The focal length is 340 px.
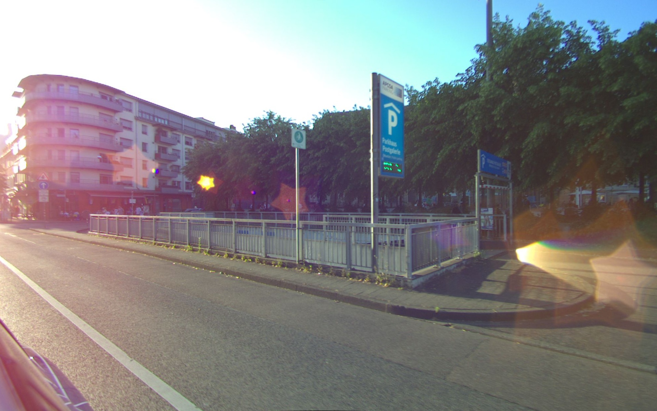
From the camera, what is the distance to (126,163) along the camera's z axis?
52.4m

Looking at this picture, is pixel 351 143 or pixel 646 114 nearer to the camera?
pixel 646 114

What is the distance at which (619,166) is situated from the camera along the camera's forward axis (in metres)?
9.84

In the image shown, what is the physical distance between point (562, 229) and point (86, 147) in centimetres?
5243

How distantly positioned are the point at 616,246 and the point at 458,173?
603 centimetres

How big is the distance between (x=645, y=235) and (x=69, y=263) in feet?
54.8

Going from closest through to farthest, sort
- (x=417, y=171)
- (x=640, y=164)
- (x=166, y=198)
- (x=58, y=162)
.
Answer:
(x=640, y=164)
(x=417, y=171)
(x=58, y=162)
(x=166, y=198)

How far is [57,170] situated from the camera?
44.6 m

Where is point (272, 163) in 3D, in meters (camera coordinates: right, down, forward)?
(-3.62, -2.83, 24.44)

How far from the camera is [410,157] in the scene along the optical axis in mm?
17243

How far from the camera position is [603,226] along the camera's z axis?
1098 centimetres

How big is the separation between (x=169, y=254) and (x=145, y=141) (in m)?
52.4

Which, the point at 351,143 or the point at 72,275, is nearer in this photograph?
the point at 72,275

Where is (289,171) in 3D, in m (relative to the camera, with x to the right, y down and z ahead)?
(-2.46, -2.27, 24.52)

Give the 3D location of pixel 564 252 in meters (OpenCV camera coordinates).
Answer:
(7.53, 1.46, 10.66)

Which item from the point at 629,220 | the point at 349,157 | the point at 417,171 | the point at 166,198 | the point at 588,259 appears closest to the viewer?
the point at 588,259

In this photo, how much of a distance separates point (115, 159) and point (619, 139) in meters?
56.3

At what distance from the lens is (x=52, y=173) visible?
44581 millimetres

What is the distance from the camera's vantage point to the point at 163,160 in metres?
57.6

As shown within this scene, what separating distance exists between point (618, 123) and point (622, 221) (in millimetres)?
3061

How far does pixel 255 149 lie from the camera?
26646mm

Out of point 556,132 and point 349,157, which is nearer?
point 556,132

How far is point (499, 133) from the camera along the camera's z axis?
512 inches
